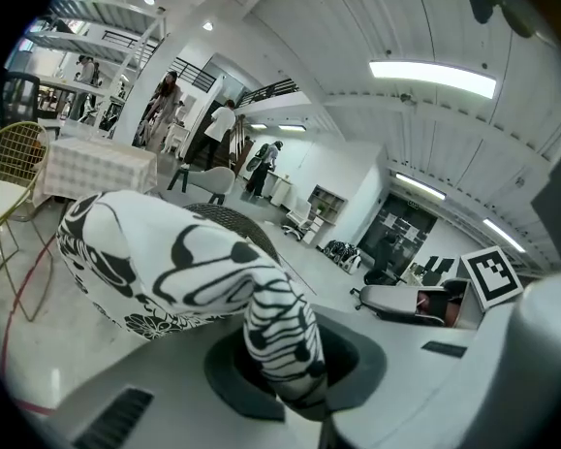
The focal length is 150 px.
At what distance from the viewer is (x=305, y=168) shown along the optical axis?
3.757m

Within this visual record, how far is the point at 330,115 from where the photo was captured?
96.51 inches

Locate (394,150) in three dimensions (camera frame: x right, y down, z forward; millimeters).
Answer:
(2444, -1627, 2469)

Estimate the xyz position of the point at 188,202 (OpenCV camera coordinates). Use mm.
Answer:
(-728, -179, 1061)

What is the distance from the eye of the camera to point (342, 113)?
2394 millimetres

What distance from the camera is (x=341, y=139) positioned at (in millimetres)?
3169

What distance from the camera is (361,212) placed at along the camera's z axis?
11.412 feet

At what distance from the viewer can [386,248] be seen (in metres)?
1.799

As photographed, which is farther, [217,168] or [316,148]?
[316,148]

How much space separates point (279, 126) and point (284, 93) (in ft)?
3.232

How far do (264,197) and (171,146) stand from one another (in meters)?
2.822

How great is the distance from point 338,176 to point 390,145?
52.45 inches

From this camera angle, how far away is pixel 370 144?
2.673m

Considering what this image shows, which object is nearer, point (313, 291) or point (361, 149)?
point (313, 291)

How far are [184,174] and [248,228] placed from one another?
0.897m

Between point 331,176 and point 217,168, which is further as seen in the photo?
point 331,176

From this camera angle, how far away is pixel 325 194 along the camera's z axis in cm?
319.3
